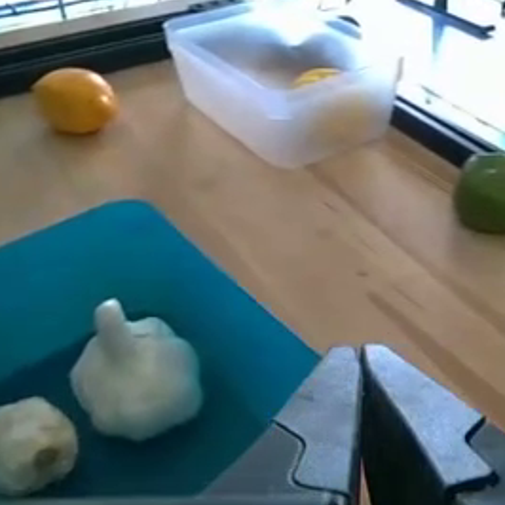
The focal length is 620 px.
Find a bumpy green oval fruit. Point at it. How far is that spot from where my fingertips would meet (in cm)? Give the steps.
Where the fingertips would meet: at (370, 369), depth ~ 10.9 cm
Bumpy green oval fruit: at (498, 181), depth ~ 38.0 cm
Forward = object depth - fingertip depth = 38.0 - 10.9 = 27.1 cm
Right of the fingertips ~ 10.5 cm
Down from the fingertips ~ -7.0 cm
Straight-line distance = sqrt(forward**2 + right**2 + down**2) = sqrt(27.1**2 + 10.5**2 + (-7.0)**2) = 29.9 cm
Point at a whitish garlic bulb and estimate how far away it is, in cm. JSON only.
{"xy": [25, 441], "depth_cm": 23.8}
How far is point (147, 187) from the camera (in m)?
0.446
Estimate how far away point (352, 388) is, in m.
0.084
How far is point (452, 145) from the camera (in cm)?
45.9
